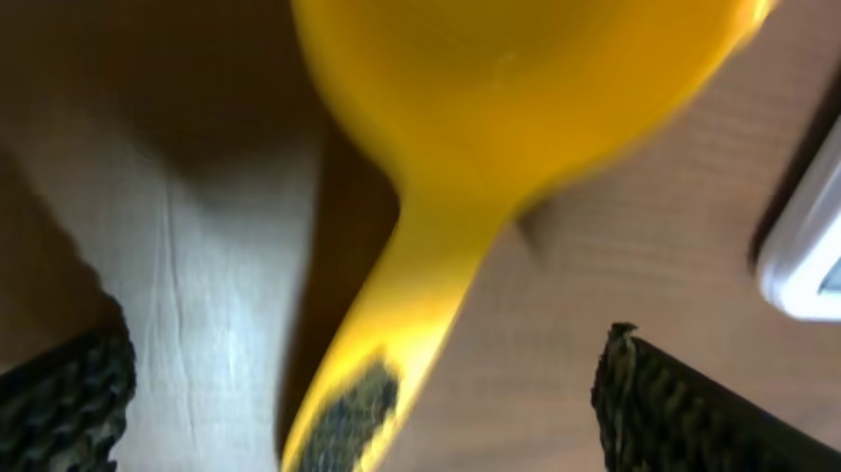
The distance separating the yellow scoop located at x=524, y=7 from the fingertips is 2.7 inches.
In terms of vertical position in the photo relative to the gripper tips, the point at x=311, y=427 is further down.
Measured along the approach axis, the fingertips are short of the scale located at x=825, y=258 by 1.4 inches.
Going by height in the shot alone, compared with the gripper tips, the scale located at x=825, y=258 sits higher.
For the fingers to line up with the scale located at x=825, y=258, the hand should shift 4.3 inches right.
